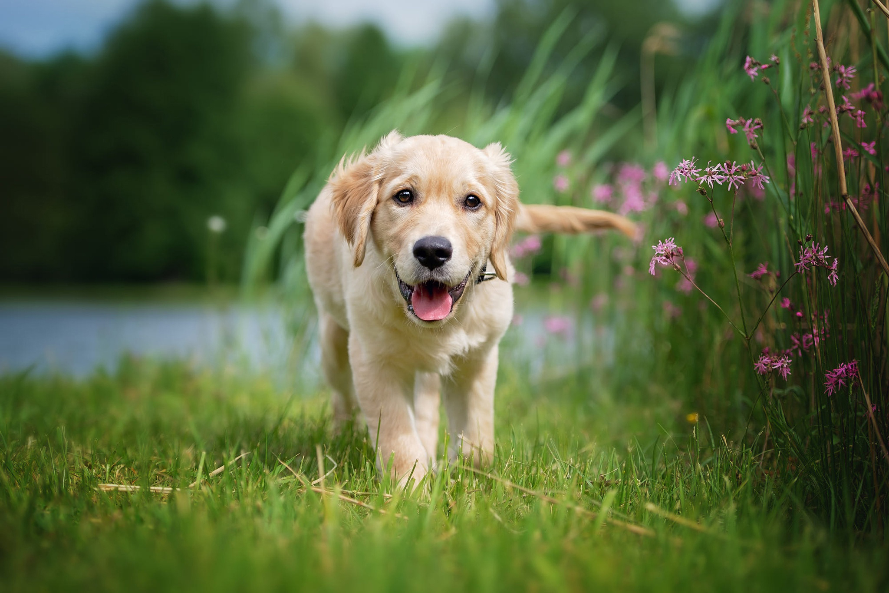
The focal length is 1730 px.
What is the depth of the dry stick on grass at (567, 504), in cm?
128.5
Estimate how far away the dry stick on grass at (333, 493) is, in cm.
132.9
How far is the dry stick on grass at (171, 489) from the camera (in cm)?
134.2
